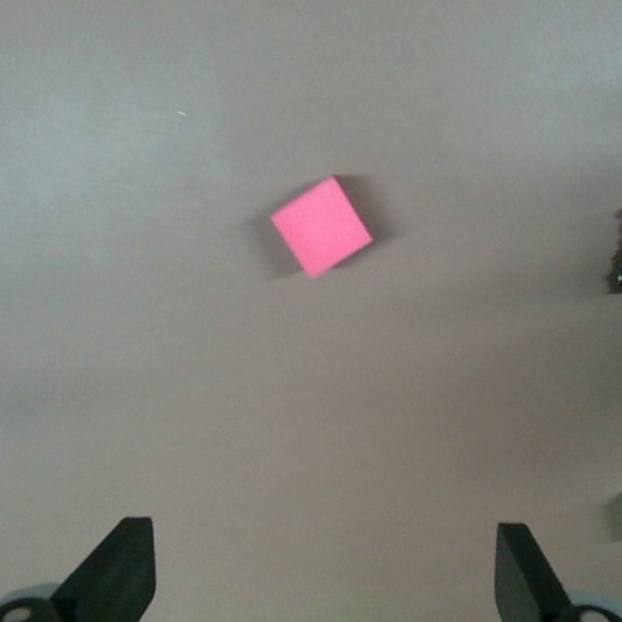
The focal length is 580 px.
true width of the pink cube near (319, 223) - 59 millimetres.
